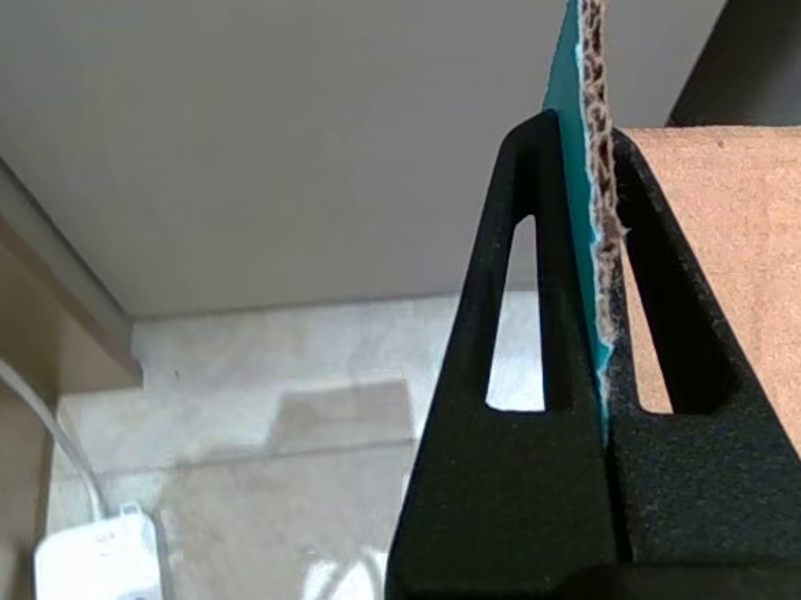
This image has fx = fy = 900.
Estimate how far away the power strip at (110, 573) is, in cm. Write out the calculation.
Real span: about 9.2 cm
Opposite edges: (36, 577), (160, 571)
Apparent span = sqrt((160 - 36)^2 + (577 - 571)^2) = 124 px
Depth = focal length * real span / apparent span = 900 * 9.2 / 124 = 66.8 cm
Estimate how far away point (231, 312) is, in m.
0.805
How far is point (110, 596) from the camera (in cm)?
67.2
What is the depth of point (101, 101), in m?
0.479
